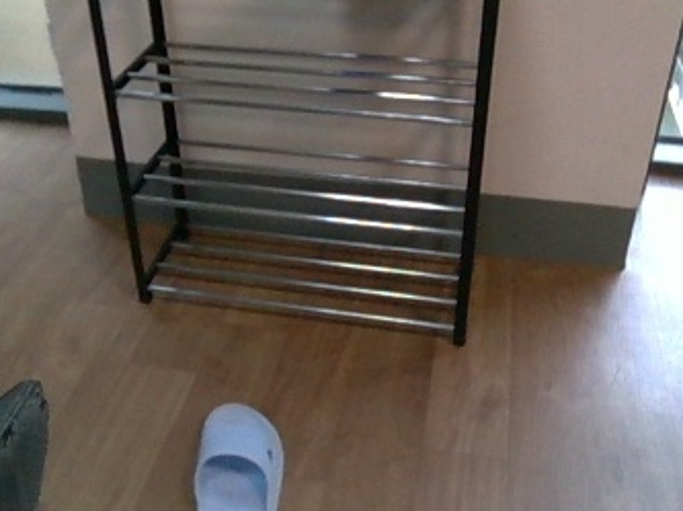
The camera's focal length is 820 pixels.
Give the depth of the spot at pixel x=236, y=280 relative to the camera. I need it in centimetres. about 124.2 cm
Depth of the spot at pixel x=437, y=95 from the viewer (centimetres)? about 117.4 cm
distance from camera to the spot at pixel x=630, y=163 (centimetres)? about 116.9 cm
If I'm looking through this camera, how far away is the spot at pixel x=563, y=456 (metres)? about 0.960 m
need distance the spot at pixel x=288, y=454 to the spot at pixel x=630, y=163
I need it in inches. about 24.9 in
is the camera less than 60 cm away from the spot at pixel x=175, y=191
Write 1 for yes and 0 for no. 0
